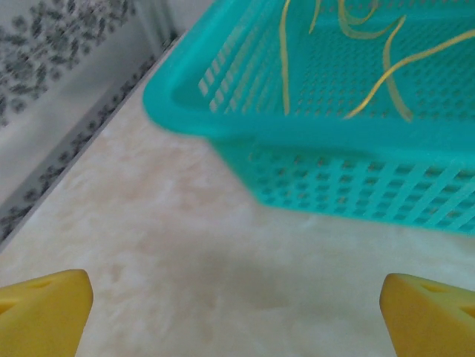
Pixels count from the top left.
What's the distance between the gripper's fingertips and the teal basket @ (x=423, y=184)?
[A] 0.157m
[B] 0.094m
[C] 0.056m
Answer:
B
